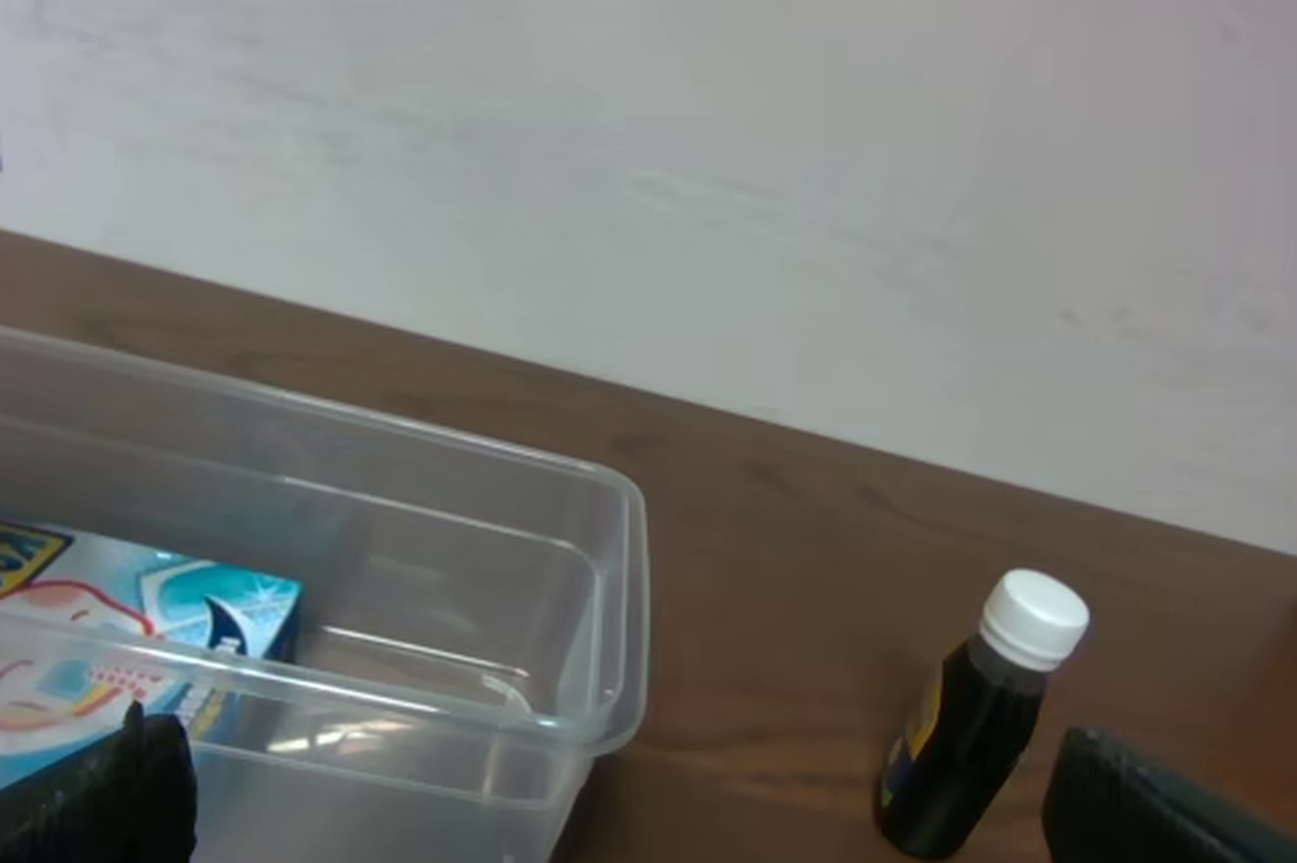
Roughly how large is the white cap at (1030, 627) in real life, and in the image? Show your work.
Real size: about 3.1 cm
Edges: (1013, 662), (1054, 581)
Size in pixels = sqrt((1054 - 1013)^2 + (662 - 581)^2) = 91 px
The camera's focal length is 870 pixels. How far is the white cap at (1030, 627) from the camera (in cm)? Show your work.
Depth = focal length * real size / size in pixels = 870 * 3.1 / 91 = 29.6 cm
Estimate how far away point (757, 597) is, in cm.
44.1
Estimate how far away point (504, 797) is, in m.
0.21
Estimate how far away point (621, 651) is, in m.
0.22
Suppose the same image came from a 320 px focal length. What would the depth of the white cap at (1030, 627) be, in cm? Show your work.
Depth = focal length * real size / size in pixels = 320 * 3.1 / 91 = 10.9 cm
